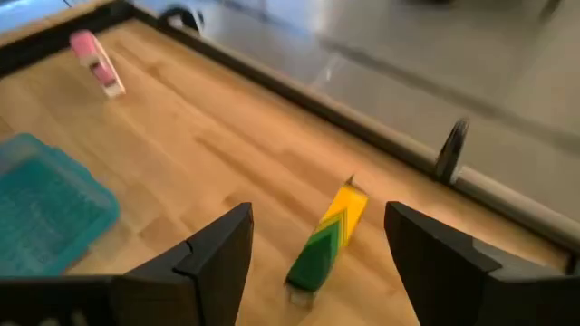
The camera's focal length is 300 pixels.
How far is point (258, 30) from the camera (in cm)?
226.7
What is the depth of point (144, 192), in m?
0.37
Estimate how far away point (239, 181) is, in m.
0.38
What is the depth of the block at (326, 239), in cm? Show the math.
True span ~ 2.6 cm
Opposite edges: (313, 232), (340, 248)
Span in pixels = sqrt((340 - 313)**2 + (248 - 232)**2) = 31 px
Depth = focal length * true span / span in pixels = 300 * 2.6 / 31 = 25.2 cm
